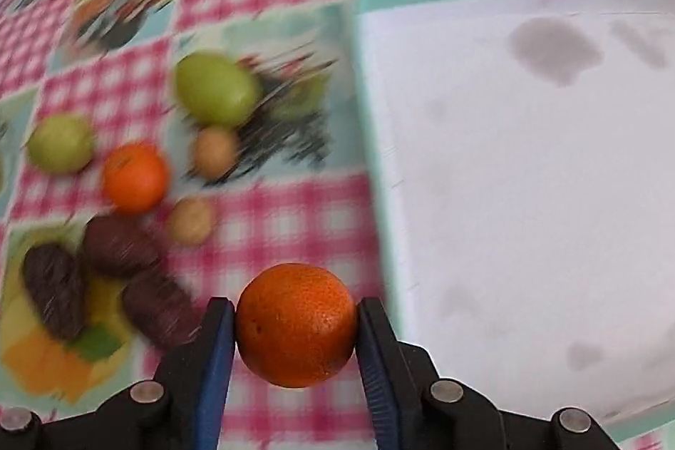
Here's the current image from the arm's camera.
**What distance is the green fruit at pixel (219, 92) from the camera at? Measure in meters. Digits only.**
0.214

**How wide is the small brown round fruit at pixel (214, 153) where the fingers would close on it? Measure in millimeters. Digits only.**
23

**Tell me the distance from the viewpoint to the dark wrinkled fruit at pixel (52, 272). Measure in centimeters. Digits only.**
19.9

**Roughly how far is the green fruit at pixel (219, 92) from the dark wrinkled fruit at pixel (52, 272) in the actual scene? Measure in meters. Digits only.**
0.126

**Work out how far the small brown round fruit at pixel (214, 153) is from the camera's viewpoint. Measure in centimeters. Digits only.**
21.1

